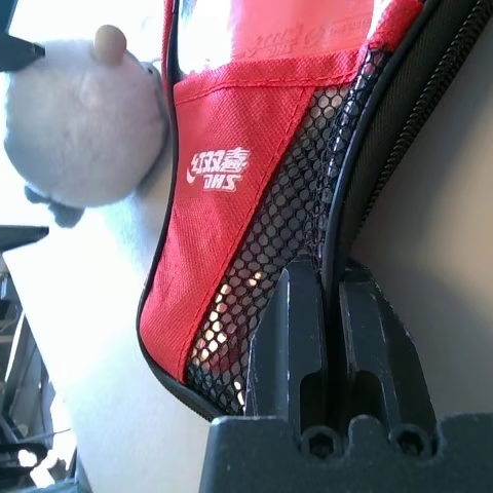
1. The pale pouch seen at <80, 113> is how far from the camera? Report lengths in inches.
7.6
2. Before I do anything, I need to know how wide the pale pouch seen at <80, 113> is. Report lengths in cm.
8.5
